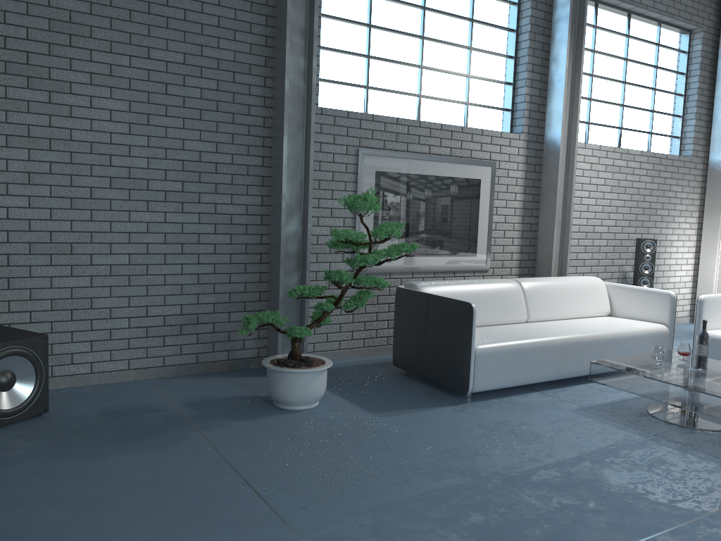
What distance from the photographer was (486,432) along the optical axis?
139 inches

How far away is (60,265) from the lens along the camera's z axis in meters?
3.97

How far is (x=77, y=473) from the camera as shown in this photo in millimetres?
2796

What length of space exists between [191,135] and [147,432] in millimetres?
2057

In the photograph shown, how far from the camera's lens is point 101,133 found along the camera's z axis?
13.2 feet

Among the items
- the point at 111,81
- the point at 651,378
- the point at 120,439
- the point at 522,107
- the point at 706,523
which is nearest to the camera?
the point at 706,523

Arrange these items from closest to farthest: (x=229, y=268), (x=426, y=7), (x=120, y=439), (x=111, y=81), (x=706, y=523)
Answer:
(x=706, y=523) < (x=120, y=439) < (x=111, y=81) < (x=229, y=268) < (x=426, y=7)

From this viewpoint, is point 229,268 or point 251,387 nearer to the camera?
point 251,387

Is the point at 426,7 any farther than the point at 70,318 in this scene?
Yes

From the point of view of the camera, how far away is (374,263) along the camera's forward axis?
3.72 meters

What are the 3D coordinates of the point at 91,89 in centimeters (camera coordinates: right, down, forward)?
(-171, -115, 397)

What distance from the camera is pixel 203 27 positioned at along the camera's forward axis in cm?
429

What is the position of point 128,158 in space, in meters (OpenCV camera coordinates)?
(-1.53, -0.74, 4.12)

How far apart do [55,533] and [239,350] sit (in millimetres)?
2417

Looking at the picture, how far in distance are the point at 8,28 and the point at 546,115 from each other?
4459mm

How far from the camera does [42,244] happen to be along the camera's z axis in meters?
3.91

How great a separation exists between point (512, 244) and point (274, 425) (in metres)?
3.36

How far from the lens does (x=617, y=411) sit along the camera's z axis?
4031 mm

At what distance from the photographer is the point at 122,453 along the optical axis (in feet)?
9.98

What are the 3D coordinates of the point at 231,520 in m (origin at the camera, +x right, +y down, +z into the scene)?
(-0.50, 0.97, 2.43)

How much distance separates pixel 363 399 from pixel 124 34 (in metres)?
2.82

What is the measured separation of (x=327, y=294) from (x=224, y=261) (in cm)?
91

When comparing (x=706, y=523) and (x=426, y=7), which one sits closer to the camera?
(x=706, y=523)
